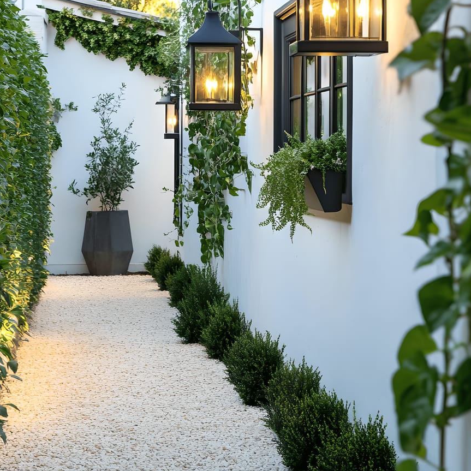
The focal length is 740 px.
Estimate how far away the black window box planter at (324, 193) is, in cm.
327.5
